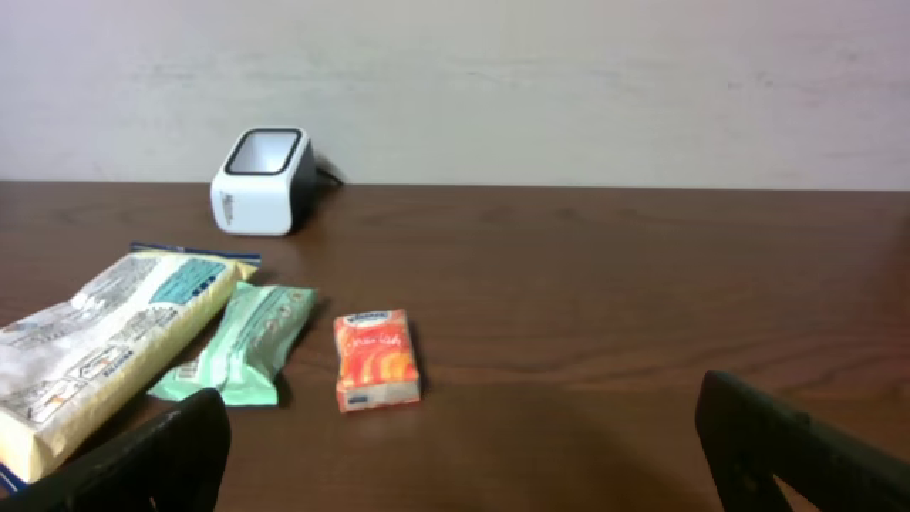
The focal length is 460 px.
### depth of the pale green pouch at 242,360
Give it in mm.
292

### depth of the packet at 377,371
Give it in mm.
290

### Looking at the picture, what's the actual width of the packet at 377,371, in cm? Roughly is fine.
5

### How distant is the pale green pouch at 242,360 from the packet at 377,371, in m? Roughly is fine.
0.09

